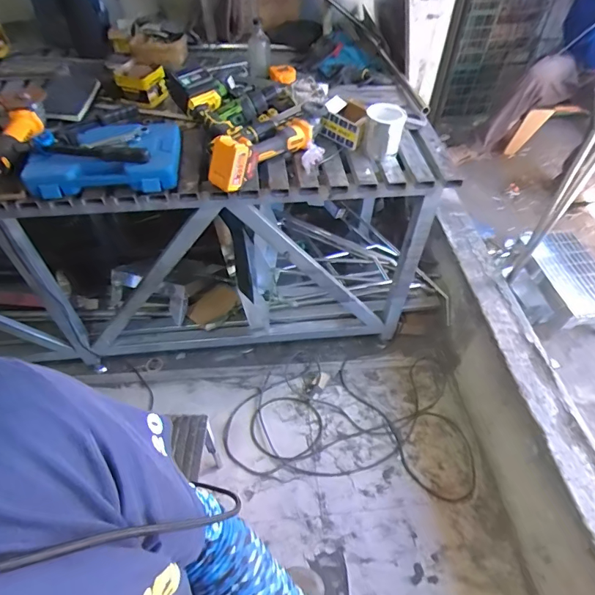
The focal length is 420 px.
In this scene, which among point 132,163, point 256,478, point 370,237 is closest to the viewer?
point 132,163

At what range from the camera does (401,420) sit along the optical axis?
1.570 metres

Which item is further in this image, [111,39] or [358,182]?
[111,39]

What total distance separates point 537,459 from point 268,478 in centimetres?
82.5

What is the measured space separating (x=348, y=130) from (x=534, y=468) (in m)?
1.075

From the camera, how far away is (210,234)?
1932mm

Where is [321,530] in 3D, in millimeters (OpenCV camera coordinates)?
(76, 738, 1341)

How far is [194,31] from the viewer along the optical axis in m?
1.464

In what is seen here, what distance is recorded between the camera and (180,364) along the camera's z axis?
5.635ft

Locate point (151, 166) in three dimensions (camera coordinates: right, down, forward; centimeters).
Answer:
(-35.4, -31.7, 102.3)

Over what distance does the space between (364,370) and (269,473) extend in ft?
1.823

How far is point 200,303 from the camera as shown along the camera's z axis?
5.263 ft

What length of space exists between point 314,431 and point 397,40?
140.3 cm

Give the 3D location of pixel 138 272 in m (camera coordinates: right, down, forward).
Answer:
(-0.594, -0.091, 1.575)

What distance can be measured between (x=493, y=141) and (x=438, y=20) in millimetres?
593

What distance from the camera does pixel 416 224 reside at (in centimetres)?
127.0

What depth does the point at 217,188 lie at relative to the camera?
1.055 meters

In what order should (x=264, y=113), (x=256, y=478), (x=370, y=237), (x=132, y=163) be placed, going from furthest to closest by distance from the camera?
(x=370, y=237), (x=256, y=478), (x=264, y=113), (x=132, y=163)

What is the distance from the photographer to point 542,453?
1.169 m

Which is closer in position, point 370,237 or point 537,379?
point 537,379

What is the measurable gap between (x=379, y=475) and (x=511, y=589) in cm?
47.7

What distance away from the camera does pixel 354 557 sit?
128.9 cm

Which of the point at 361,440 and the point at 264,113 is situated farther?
the point at 361,440
